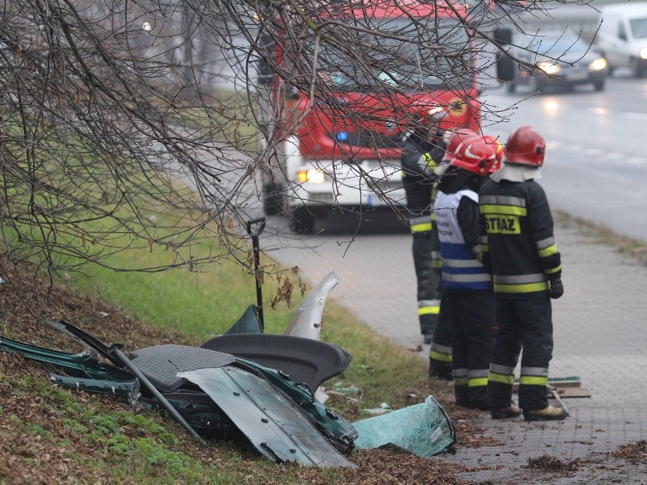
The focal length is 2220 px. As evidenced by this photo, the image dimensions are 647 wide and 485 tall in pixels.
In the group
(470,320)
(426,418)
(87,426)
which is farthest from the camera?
(470,320)

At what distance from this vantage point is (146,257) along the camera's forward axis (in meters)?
24.8

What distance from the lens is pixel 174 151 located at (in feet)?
40.5

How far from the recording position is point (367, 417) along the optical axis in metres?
15.4

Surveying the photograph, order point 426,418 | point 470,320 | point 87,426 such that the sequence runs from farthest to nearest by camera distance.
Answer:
1. point 470,320
2. point 426,418
3. point 87,426

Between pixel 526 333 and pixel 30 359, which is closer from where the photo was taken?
pixel 30 359

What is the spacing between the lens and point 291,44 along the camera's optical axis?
1119cm

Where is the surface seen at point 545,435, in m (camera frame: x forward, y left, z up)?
(14.42, -1.45, -1.26)

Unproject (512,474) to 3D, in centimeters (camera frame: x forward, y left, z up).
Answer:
(1214, -103, -127)

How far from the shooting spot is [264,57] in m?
12.1

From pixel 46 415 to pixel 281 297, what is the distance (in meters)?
1.31

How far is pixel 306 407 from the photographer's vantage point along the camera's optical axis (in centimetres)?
1243

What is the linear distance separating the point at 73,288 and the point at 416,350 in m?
3.15

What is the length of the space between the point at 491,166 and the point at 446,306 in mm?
1212

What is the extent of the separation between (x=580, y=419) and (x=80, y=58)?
5.19m

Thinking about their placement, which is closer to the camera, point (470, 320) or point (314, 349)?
point (314, 349)

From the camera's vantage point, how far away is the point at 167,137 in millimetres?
11795

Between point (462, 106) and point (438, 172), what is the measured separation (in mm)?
4173

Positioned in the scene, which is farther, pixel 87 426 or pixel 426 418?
pixel 426 418

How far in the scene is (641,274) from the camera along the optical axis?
25994 mm

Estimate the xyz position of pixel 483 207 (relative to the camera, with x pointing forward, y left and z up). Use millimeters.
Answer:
(15667, -1130, 245)

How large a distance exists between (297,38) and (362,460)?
2.44 metres

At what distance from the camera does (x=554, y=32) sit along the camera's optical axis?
69.4 metres
